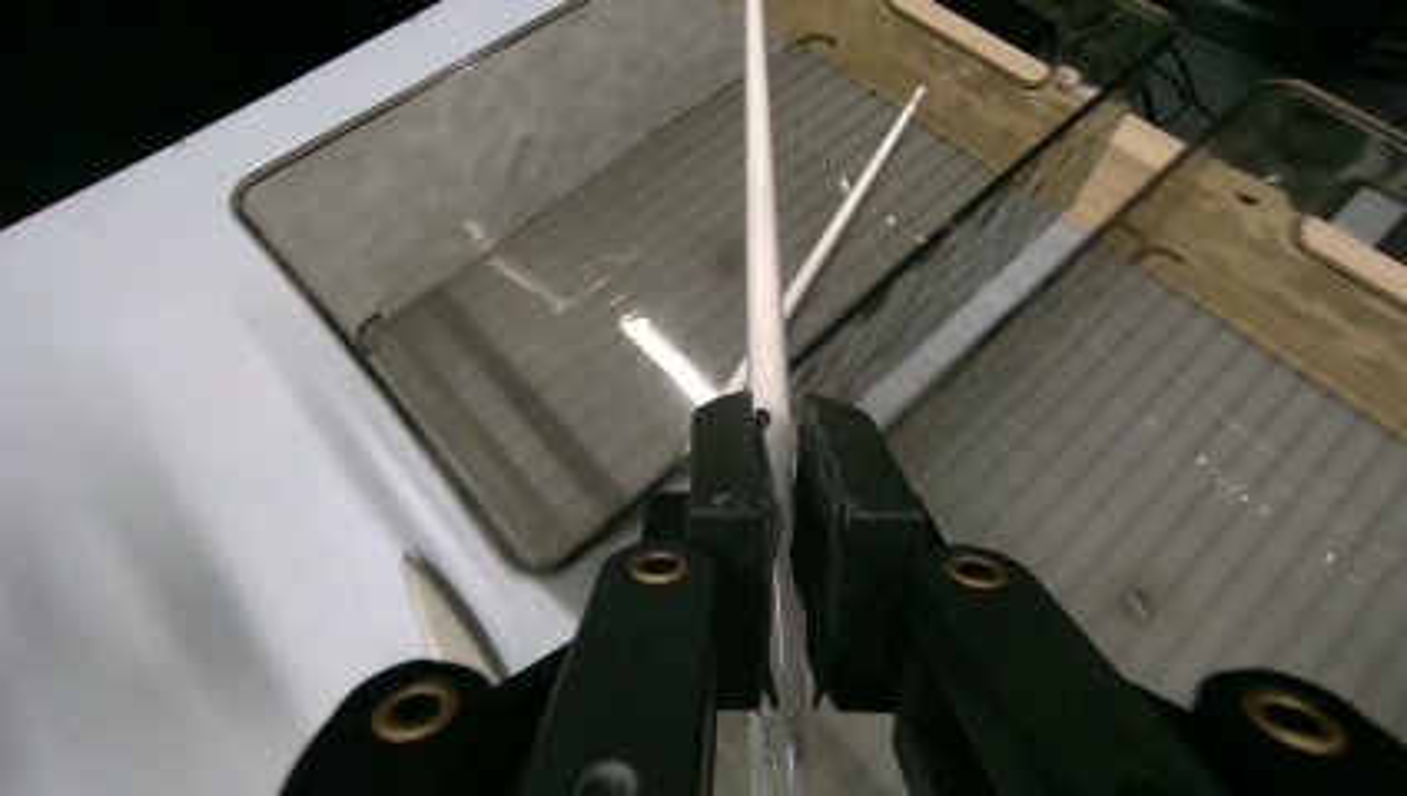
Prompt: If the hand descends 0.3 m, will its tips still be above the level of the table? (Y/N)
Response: N

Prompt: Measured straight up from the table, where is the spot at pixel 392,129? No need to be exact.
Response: 0.07 m

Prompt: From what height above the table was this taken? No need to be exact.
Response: 0.23 m

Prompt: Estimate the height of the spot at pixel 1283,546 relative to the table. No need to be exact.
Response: 0.00 m

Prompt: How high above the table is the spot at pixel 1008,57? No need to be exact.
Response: 0.03 m

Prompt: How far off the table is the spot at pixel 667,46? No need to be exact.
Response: 0.04 m

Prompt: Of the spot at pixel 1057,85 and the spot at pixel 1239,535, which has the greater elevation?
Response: The spot at pixel 1057,85

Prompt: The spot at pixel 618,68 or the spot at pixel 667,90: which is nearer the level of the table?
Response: The spot at pixel 667,90

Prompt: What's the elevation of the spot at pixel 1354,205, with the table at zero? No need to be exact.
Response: 0.05 m

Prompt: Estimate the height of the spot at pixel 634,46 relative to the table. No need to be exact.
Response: 0.04 m

